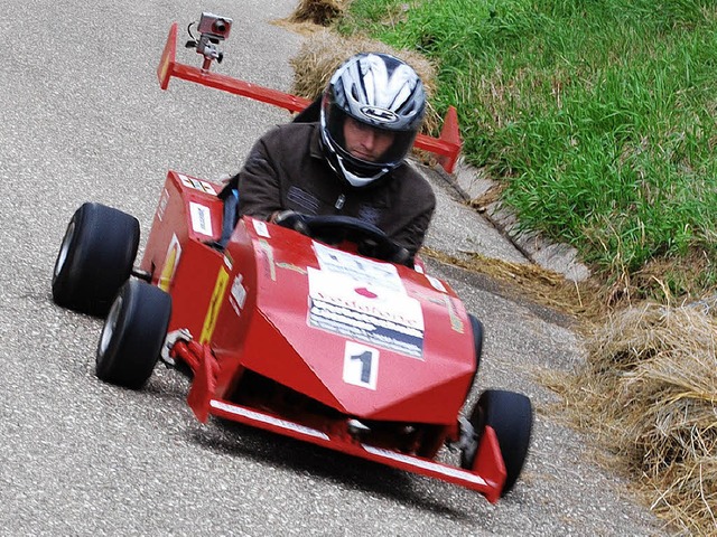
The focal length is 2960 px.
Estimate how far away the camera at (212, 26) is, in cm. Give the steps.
Endpoints: (198, 22), (230, 31)
Physical size: about 18.6 cm
Size in the image = sqrt((230 - 198)^2 + (31 - 22)^2) = 33 px
Depth = focal length * physical size / size in the image = 2960 * 18.6 / 33 = 1668.4 cm
